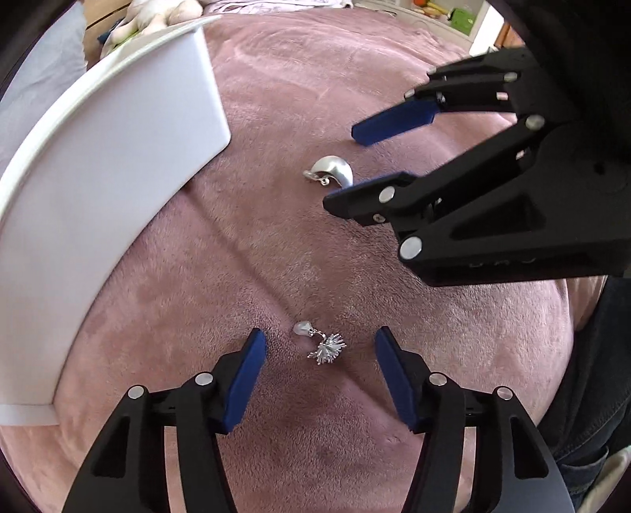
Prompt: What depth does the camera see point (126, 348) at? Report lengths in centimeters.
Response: ~10.3 cm

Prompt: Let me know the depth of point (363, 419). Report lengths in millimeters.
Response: ~104 mm

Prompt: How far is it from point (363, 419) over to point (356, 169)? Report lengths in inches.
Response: ~5.6 in

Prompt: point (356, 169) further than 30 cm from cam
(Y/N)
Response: N

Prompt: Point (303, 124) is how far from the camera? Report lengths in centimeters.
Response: ~14.9 cm

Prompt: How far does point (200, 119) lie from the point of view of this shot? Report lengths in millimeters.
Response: ~110 mm

